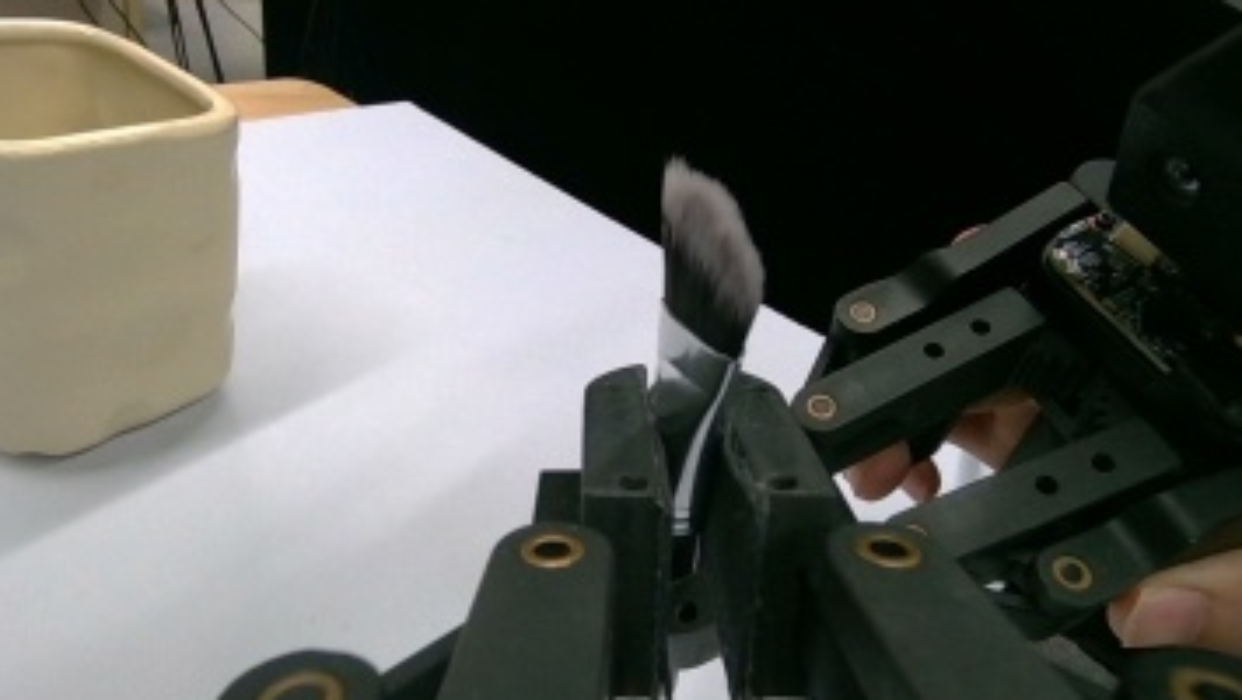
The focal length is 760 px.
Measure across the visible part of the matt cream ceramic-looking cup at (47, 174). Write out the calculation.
Physical span ≈ 13.4 cm
Edge pixels: (47, 22), (47, 453)
Apparent span = 453 - 22 = 431 px
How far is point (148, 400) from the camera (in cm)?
24.9
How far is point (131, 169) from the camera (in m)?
0.199
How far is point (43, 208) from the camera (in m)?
0.187
